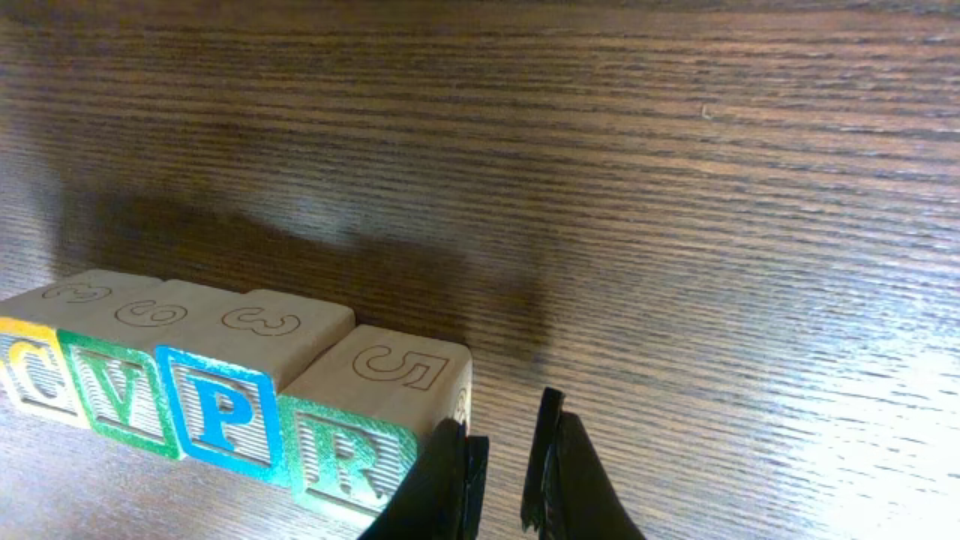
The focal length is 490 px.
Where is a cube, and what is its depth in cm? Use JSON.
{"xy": [245, 353], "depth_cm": 9.9}
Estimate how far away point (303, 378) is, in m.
0.098
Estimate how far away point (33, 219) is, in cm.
14.7
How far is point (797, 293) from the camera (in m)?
0.086
